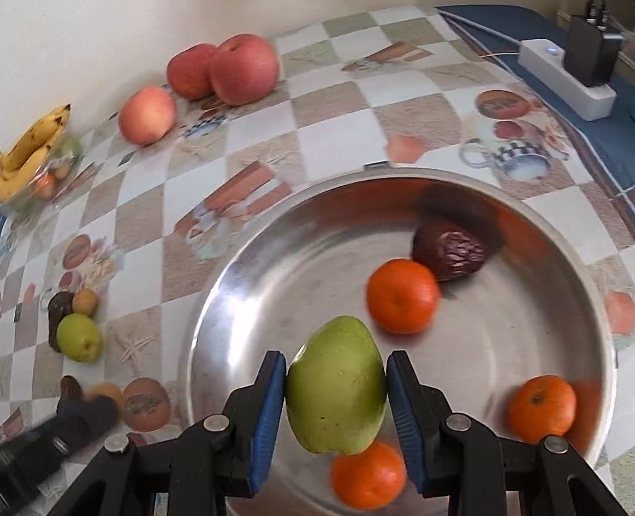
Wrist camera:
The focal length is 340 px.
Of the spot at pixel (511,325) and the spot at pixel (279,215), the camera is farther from the spot at pixel (279,215).
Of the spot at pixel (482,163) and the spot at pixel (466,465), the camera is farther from the spot at pixel (482,163).
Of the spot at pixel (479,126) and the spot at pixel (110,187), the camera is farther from the spot at pixel (110,187).
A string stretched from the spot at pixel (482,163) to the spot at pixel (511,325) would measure 12.3 cm.
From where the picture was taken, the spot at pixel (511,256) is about 17.6 cm away.
